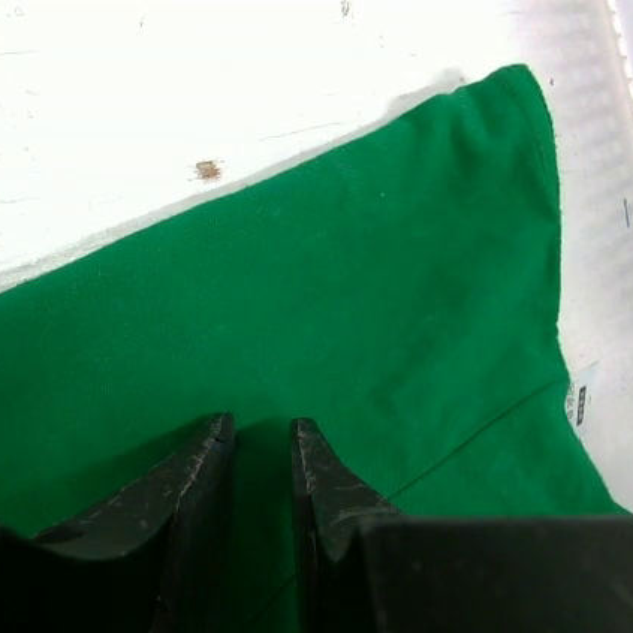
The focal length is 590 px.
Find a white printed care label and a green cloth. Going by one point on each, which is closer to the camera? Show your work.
White printed care label: at (579, 397), depth ≈ 22.8 cm
Green cloth: at (370, 292), depth ≈ 18.2 cm
Depths: 18.2 < 22.8
Closer: green cloth
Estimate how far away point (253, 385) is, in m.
0.164
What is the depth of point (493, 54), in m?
0.211
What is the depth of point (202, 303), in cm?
15.6
